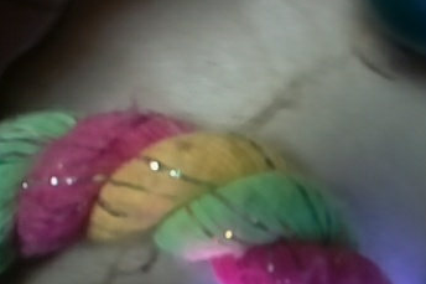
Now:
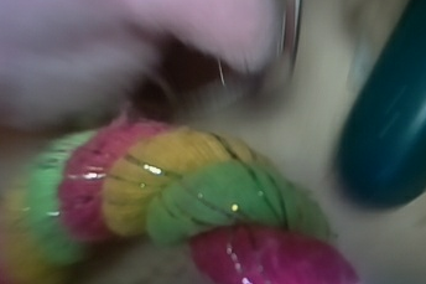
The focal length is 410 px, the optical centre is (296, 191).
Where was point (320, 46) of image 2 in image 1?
out of view
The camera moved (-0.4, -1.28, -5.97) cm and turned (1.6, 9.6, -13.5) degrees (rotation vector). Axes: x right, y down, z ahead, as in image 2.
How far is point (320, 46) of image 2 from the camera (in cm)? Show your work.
Match in image 1: out of view, so can't triangulate
Depth by eye ≈ 11.0 cm
